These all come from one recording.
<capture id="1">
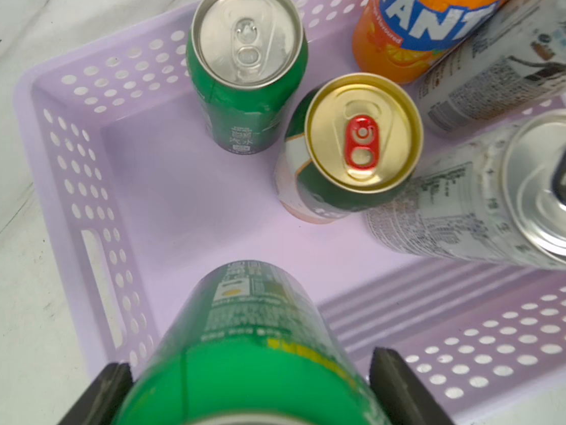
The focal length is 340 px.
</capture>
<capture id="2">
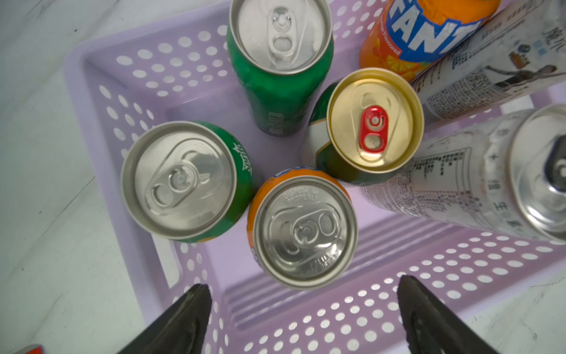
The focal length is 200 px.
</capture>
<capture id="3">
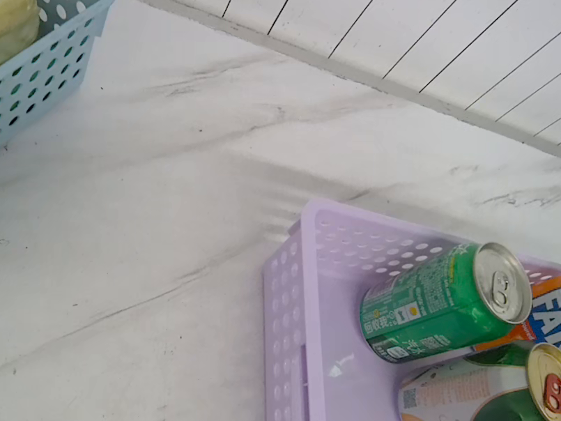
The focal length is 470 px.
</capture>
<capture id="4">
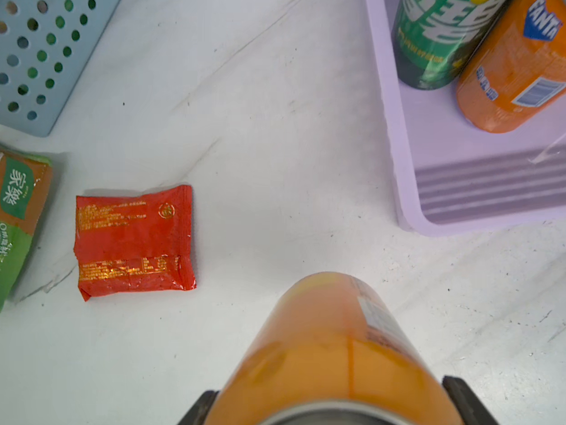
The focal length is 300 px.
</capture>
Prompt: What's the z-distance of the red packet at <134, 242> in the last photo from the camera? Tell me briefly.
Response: Maybe 25.8 cm.

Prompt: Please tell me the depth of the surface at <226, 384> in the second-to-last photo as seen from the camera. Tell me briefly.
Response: Estimated at 31.7 cm.

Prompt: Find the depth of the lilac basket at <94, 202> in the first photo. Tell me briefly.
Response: Roughly 21.0 cm.

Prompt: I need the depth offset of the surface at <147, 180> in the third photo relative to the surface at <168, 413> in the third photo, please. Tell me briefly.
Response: Depth difference is 6.5 cm.

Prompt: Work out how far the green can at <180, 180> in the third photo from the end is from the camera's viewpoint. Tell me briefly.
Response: I'd estimate 9.8 cm.

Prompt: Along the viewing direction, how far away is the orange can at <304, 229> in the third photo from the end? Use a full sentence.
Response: The camera is 10.0 cm from the orange can at <304, 229> in the third photo from the end.

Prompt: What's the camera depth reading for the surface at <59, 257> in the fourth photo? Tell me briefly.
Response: It's about 28.6 cm away.

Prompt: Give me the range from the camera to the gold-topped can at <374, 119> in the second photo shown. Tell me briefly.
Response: It's about 10.5 cm away.

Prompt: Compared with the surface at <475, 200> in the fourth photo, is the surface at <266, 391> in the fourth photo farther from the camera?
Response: nope

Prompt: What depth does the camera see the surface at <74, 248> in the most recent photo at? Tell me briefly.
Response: About 27.3 cm.

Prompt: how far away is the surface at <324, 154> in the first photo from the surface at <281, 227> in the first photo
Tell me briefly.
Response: Roughly 11.4 cm.

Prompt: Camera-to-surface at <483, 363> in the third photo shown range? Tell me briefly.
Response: Roughly 33.0 cm.

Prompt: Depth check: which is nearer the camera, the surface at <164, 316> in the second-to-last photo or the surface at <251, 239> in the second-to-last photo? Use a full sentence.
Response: Pretty sure it's the surface at <164, 316> in the second-to-last photo.

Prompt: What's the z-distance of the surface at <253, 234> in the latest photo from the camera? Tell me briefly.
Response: Its depth is about 26.2 cm.

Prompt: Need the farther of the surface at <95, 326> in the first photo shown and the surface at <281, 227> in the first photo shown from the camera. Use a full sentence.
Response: The surface at <281, 227> in the first photo shown is more distant.

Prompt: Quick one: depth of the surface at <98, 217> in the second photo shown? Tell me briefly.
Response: I'd estimate 19.7 cm.

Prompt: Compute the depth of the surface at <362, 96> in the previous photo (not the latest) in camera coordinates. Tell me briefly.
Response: 52.7 cm or so.

